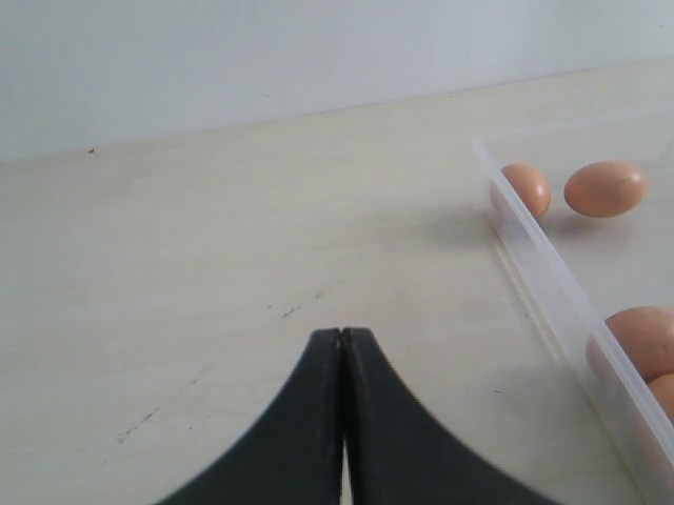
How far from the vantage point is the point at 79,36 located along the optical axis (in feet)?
1.911

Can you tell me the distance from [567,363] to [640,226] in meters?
0.158

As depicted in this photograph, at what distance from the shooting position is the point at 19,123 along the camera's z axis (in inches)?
24.86

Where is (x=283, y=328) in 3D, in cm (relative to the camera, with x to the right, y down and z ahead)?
(-3.5, 6.9, 35.7)

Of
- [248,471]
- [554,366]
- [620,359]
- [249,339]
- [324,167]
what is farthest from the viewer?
[324,167]

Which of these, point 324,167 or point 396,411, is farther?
point 324,167

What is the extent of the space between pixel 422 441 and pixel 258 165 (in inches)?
20.15

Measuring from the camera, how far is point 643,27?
0.662 meters

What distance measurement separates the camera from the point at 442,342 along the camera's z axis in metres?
0.332

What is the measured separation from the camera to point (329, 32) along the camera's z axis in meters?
0.610

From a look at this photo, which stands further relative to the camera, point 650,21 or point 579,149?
point 650,21

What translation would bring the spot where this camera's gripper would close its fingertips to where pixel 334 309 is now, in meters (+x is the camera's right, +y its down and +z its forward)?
(-0.002, 0.025, 0.247)

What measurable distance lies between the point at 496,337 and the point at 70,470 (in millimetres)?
259

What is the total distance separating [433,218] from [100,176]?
382mm

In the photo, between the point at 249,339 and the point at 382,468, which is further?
the point at 249,339

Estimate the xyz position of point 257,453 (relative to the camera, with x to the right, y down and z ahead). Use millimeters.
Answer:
(-10, 30, 70)

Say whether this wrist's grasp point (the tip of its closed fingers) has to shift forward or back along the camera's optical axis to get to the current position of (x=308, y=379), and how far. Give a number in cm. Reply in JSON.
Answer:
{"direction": "back", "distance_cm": 2.8}

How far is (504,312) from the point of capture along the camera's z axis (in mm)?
346

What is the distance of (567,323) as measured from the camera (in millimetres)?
312

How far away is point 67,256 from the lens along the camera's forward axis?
46.4 centimetres

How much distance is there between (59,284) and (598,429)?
402 millimetres

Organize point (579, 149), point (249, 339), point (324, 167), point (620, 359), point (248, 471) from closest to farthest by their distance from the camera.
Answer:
point (248, 471) → point (620, 359) → point (249, 339) → point (579, 149) → point (324, 167)

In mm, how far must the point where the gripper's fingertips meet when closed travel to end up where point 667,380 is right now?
216

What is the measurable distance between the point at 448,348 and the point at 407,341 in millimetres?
26

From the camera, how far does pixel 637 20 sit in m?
0.655

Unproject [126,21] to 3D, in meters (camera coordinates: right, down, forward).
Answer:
(-0.229, -0.229, 0.577)

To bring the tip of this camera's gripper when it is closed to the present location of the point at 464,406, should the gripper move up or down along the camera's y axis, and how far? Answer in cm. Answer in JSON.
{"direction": "down", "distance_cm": 6.8}
